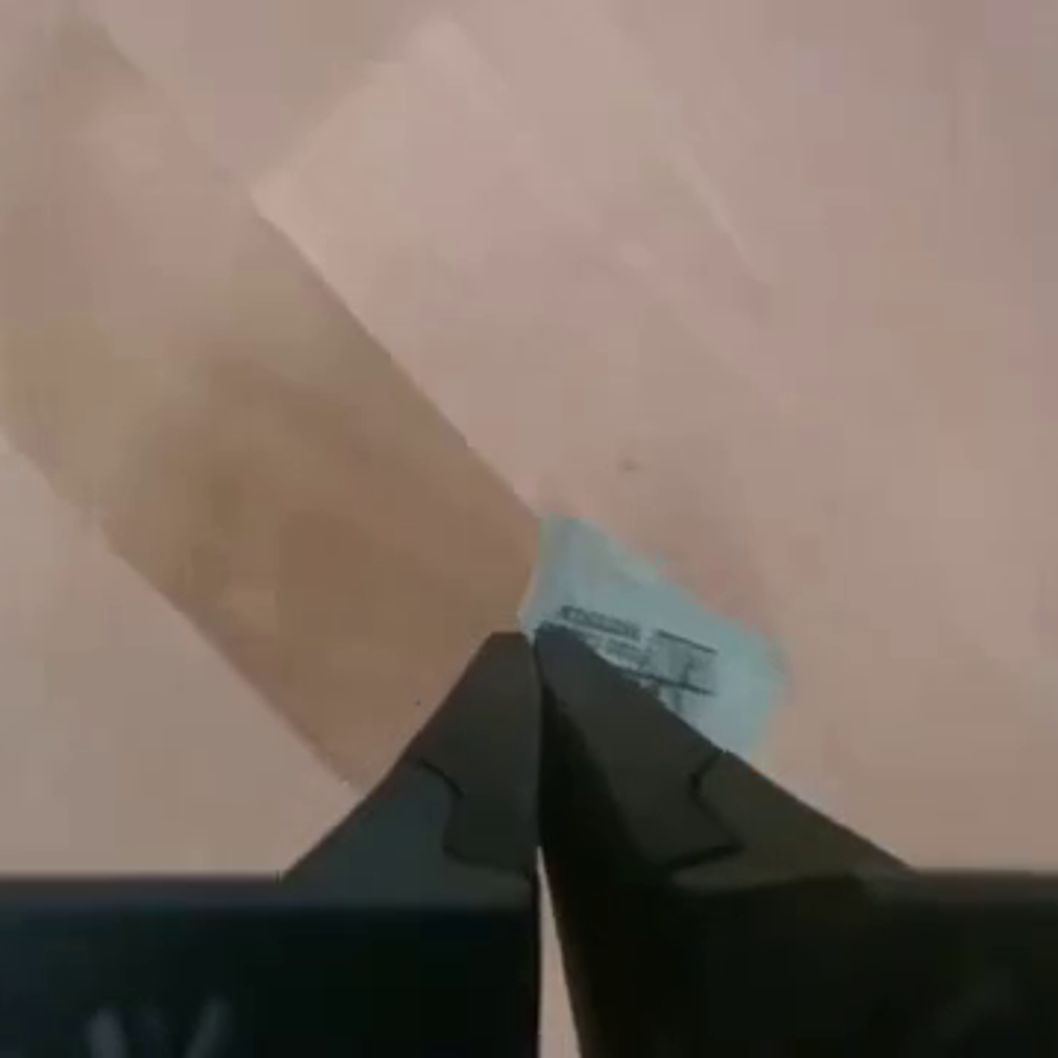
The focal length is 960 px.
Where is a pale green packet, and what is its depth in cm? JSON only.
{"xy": [606, 598], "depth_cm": 14.3}
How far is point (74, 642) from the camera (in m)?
0.142
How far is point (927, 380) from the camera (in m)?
0.141
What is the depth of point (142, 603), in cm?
14.2
